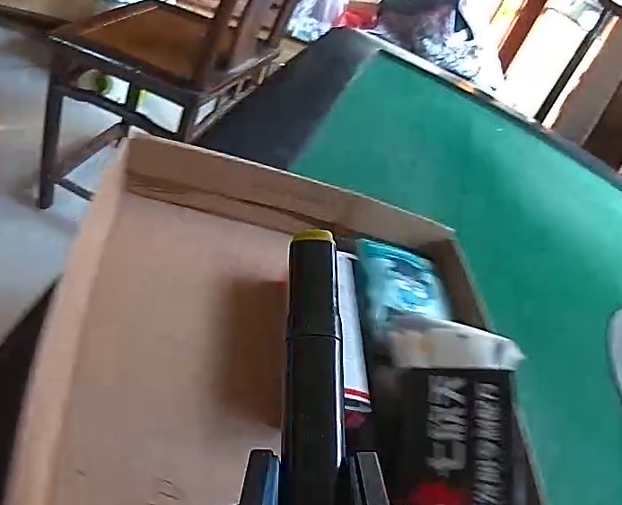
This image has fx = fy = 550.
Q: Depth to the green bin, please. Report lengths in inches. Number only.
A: not in frame
Q: Looking from the camera, how much further away is the spot at pixel column 404, row 164 than the yellow-capped marker at pixel column 312, row 436? Report lengths in inches. Number only.
A: 15.1
Q: The cardboard box at pixel column 137, row 436 is how far from the camera? Report lengths in inches. Number only.
A: 8.3
